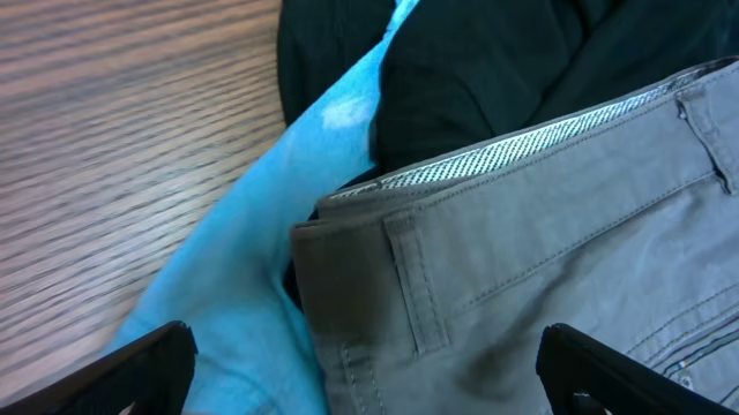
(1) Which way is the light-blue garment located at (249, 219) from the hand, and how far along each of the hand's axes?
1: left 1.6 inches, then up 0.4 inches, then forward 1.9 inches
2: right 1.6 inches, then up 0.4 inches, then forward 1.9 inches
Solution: 1
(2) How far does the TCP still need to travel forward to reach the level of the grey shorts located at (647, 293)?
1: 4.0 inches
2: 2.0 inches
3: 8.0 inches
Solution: 2
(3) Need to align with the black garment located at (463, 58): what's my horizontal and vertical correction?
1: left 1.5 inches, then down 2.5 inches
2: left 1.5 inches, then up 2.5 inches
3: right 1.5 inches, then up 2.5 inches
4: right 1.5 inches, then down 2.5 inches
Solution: 3
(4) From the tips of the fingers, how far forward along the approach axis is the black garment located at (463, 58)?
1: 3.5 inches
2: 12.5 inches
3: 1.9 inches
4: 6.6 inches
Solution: 1
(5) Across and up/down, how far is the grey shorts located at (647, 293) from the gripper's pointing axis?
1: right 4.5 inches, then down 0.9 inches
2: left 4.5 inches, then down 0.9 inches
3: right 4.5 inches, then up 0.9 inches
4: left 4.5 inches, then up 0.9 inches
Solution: 1
